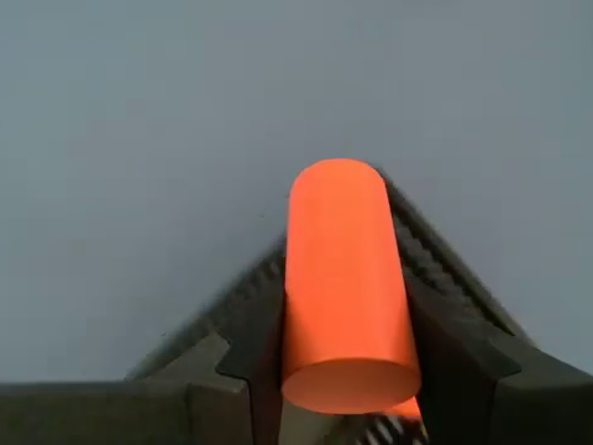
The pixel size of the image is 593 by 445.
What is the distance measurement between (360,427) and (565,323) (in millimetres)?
144

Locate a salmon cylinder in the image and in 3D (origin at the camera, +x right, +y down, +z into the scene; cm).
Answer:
(340, 297), at (0.9, 1.6, 8.6)

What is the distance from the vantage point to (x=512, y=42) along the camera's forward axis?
0.236 m

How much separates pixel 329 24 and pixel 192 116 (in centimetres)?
9.2

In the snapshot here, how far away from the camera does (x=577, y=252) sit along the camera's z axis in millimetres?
232

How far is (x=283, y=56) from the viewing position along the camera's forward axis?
8.55 inches

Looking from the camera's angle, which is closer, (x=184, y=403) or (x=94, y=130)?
(x=184, y=403)

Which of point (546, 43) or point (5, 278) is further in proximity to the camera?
point (546, 43)

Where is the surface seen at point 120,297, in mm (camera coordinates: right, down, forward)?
(-86, 37, 198)

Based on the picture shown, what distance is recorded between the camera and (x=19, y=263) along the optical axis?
19.3 centimetres

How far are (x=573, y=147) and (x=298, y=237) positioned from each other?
0.219m

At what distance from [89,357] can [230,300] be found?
8.6cm

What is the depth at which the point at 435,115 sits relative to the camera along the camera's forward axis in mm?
226

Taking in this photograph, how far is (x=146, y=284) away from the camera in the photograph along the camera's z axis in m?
0.199

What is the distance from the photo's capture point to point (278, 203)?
8.31 inches

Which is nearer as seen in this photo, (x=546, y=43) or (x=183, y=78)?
(x=183, y=78)

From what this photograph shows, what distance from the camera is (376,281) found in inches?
3.51

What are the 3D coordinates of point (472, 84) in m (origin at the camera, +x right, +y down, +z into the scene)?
(0.103, -0.080, 0.231)
